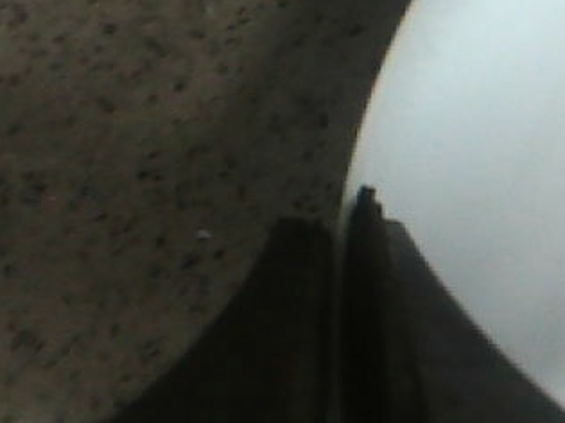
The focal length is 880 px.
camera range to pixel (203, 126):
0.159 metres.
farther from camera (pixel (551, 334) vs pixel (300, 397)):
Pixel (551, 334).
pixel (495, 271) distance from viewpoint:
0.162 metres.
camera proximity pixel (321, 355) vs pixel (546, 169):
Pixel (321, 355).
